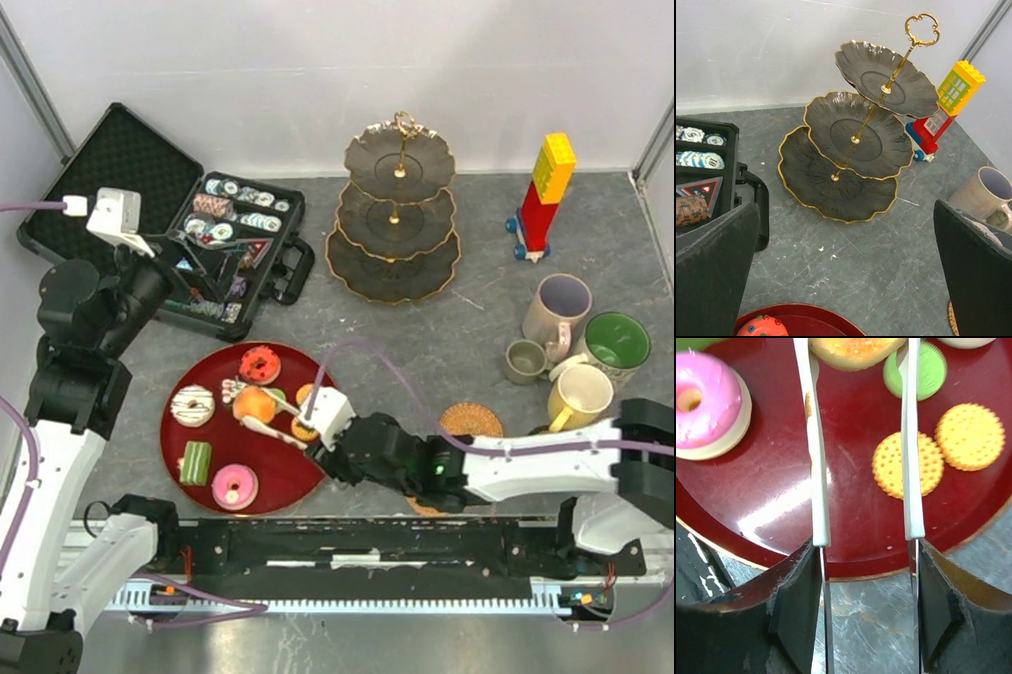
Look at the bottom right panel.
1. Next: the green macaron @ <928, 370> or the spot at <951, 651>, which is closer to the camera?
spot at <951, 651>
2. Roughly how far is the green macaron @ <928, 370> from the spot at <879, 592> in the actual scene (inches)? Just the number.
6.4
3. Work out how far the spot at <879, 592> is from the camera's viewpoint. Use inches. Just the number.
8.2
